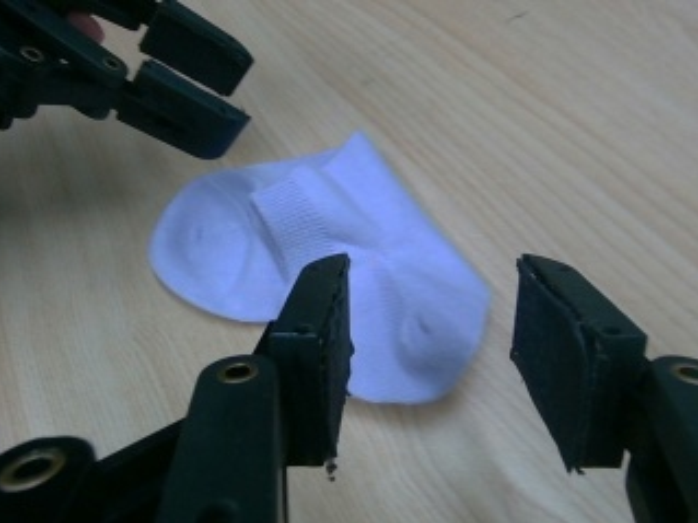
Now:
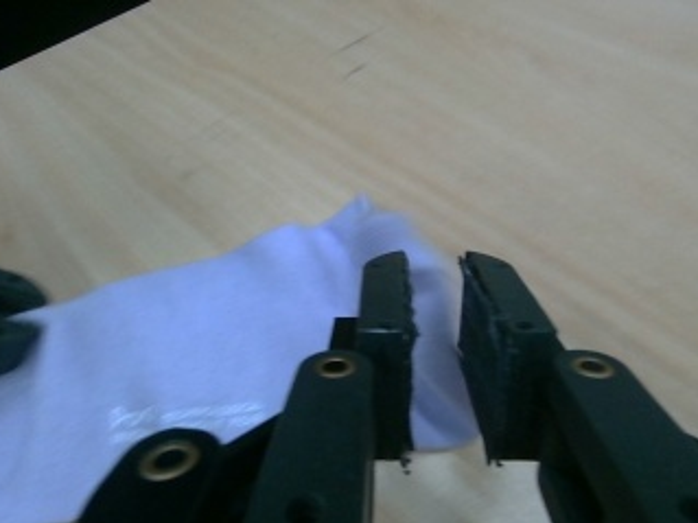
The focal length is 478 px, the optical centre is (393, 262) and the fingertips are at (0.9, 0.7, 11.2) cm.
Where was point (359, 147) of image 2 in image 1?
[518, 83]
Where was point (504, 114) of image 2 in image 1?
[652, 74]
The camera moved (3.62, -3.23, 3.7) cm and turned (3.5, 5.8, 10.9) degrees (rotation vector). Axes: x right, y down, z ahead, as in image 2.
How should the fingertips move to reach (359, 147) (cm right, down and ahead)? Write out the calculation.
In image 1: (518, 83)
Lens distortion: small
Corrected for the turn = (518, 83) rotated by (-3.5, -5.8, -10.9) degrees = (434, 103)
Parallax in x = 434 - 359 = 75 px
Pixels from centre = 434 - 393 = 41 px
Depth = (focal length × move right - pixels from centre × move ahead) / parallax = (478 × 3.62 - 41 × 3.7) / 75 = (1730.36 - 151.7) / 75 = 1578.66 / 75 = 21.0 cm
Right of the camera = (x - centre x) × depth / focal length = (359 - 393) × 21.0 / 478 = -1.5 cm
Down from the camera = (y - centre y) × depth / focal length = (147 - 262) × 21.0 / 478 = -5.1 cm
Offset = (right, down, depth) - fingertips = (-1.5, -5.1, 21.0) - (0.9, 0.7, 11.2) = (-2.4, -5.8, 9.8) cm
Between the fingers? no
